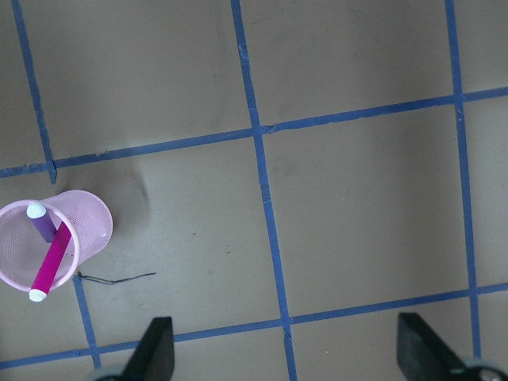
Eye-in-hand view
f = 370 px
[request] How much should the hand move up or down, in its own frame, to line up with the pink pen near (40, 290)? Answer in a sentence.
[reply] In the gripper frame, the vertical correction needed to align with the pink pen near (40, 290) is 0.049 m down.
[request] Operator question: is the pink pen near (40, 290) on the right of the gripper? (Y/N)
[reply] N.
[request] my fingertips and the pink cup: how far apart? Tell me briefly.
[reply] Close to 0.302 m.
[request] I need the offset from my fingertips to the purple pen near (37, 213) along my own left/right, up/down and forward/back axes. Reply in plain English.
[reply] 0.213 m left, 0.016 m up and 0.182 m forward in the gripper frame.
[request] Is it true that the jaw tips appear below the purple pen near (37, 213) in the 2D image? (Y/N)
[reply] Y.
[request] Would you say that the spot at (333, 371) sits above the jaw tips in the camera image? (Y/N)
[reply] N.
